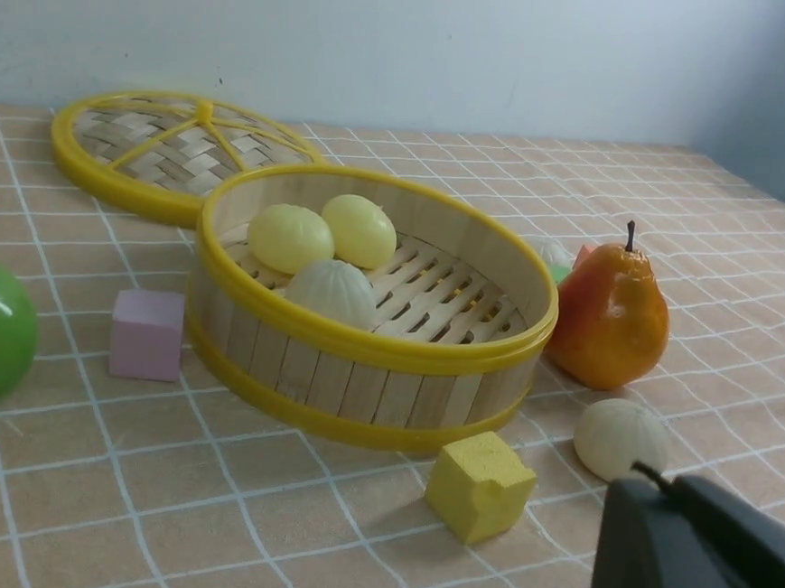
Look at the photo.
Ignore everything else; how wide is the pale pink cube at (149, 310)?
[1] 6.4 centimetres [2] 3.5 centimetres [3] 1.9 centimetres
-> 2
Please work out how wide the basket at (414, 385) is.
[1] 7.1 centimetres [2] 19.4 centimetres [3] 11.7 centimetres [4] 32.1 centimetres
-> 2
Could you tell me whether the yellow cube at (482, 481) would fit into a gap 2.5 centimetres wide?
[1] Yes [2] No
-> 2
Depth estimate for the basket at (414, 385), please.
[1] 22.1 centimetres [2] 41.4 centimetres [3] 77.6 centimetres
-> 2
